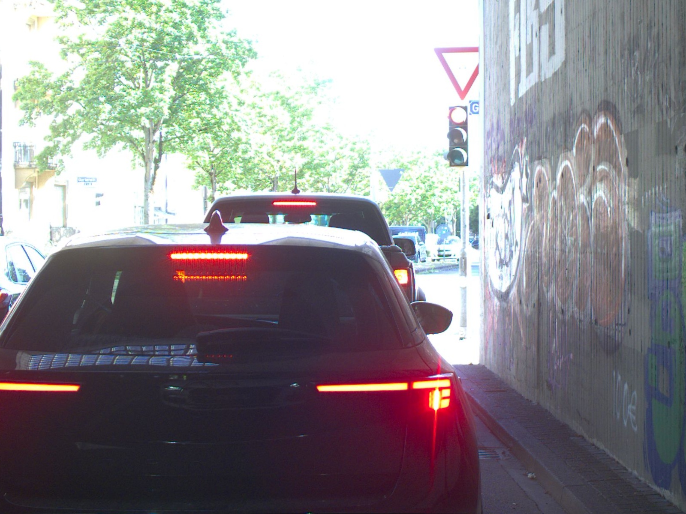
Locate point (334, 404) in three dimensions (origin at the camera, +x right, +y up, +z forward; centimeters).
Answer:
(-2, -43, 428)

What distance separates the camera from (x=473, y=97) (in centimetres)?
1964

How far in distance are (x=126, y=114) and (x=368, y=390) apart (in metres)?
50.4

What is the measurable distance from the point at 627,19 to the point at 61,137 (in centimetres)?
5100

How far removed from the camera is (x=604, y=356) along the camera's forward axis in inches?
382

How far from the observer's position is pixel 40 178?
62.0 m

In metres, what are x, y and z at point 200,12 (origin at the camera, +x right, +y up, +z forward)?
(-5.25, 8.99, 54.28)

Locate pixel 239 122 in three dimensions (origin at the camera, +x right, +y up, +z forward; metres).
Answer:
(-4.16, 5.41, 59.26)

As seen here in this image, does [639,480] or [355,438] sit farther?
[639,480]

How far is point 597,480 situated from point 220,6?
47.7 metres

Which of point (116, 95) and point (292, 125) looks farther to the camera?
point (292, 125)

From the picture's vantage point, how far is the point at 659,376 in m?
8.13

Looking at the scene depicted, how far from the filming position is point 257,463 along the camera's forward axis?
428cm

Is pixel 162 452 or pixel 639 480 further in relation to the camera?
pixel 639 480

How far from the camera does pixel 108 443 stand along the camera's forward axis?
431cm

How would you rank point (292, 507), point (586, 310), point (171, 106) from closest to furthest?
1. point (292, 507)
2. point (586, 310)
3. point (171, 106)

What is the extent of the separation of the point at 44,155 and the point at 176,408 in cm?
6105

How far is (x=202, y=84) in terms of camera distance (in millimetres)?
57079

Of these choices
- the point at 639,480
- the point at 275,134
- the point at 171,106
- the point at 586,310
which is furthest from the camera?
the point at 275,134

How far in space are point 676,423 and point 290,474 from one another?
3977 millimetres

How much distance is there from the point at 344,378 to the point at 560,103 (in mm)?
7362

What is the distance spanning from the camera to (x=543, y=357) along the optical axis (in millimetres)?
12236

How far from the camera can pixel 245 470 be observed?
4314 millimetres
